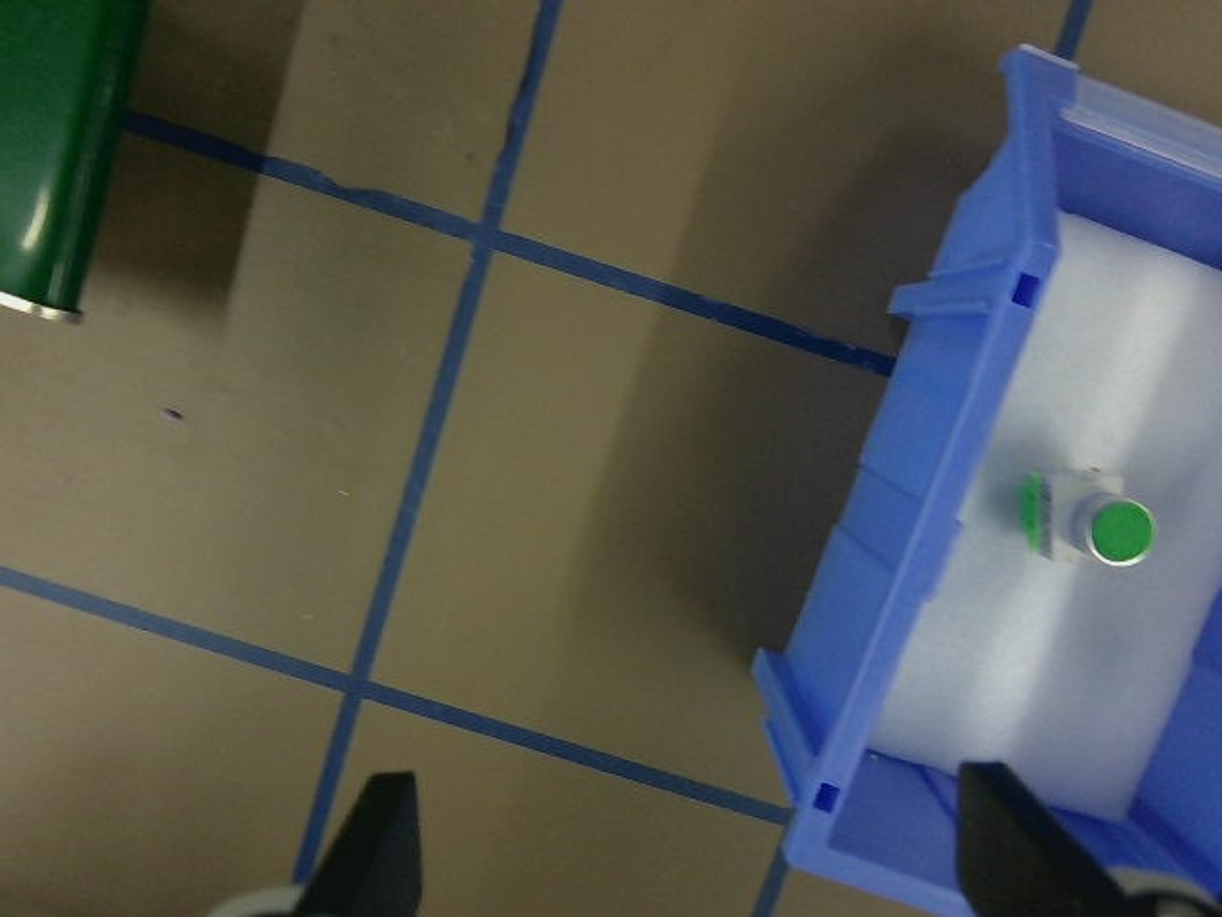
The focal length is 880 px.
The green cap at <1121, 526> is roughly 2.6 cm across.
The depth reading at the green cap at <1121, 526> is 36.9 cm.
